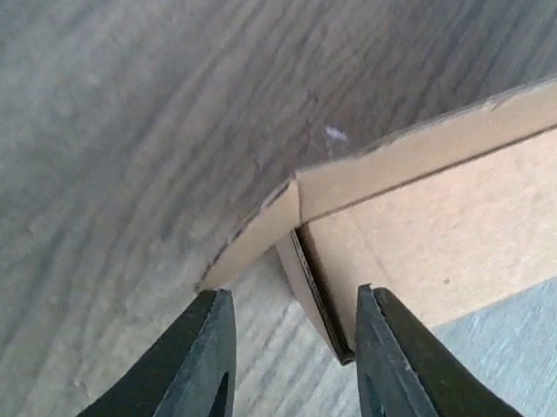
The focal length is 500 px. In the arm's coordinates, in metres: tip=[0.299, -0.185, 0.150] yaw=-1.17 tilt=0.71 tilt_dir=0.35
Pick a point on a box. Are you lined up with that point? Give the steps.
Box: at (463, 210)
Spot straight below the gripper: (284, 296)
Gap right in the picture ≈ 0.036 m
Gap up in the picture ≈ 0.022 m
Picture right, in the arm's axes = (cos(yaw), sin(yaw)) = (cos(-1.17), sin(-1.17)) = (0.390, -0.921)
Picture up, in the arm's axes = (-sin(yaw), cos(yaw)) = (0.921, 0.390)
Move = gap right × picture right + gap up × picture up = 0.036 × (0.390, -0.921) + 0.022 × (0.921, 0.390) = (0.034, -0.025) m
New position = tip + move = (0.299, -0.185) + (0.034, -0.025) = (0.333, -0.210) m
Distance to move = √(0.034² + (-0.025)²) = 0.042 m
Lined up (within 0.02 m)? 0.042 ≥ 0.02, so no
